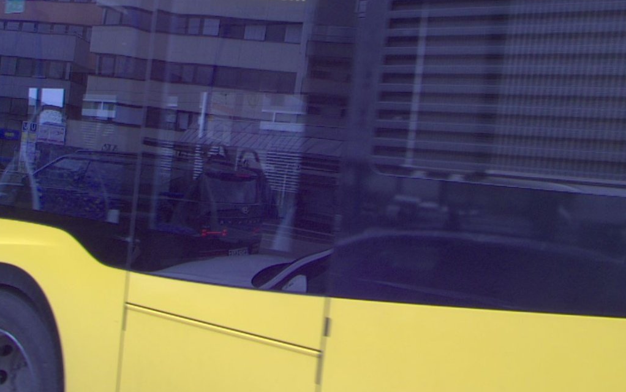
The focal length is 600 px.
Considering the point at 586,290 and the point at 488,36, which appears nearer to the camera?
the point at 586,290

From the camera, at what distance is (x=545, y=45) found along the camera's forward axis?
188 cm

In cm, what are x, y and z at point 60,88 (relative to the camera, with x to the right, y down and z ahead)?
(-257, -105, 605)

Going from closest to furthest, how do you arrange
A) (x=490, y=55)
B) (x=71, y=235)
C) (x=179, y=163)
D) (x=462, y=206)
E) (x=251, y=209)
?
(x=462, y=206) < (x=490, y=55) < (x=71, y=235) < (x=251, y=209) < (x=179, y=163)

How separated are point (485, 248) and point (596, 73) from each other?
59 cm

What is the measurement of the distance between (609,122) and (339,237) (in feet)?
2.86

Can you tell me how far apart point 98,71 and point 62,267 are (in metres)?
3.32

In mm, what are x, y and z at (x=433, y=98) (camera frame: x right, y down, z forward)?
(402, -314, 2070)

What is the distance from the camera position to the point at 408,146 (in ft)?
6.89

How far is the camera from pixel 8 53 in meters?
5.28

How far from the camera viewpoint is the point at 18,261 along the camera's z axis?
2715 mm

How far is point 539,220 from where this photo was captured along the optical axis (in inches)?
69.4

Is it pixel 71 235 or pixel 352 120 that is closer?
pixel 352 120

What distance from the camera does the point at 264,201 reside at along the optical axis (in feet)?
15.7

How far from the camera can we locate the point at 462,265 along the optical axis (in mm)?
1859

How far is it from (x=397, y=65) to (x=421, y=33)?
122mm

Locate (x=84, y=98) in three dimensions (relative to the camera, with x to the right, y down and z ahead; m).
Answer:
(-2.29, -0.93, 5.96)

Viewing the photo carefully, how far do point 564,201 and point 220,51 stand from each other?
122 inches

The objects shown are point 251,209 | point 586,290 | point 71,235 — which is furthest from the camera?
point 251,209

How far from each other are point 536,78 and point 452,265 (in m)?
0.61

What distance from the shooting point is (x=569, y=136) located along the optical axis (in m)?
1.82

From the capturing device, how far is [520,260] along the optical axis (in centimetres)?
176

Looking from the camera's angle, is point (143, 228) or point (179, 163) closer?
point (143, 228)
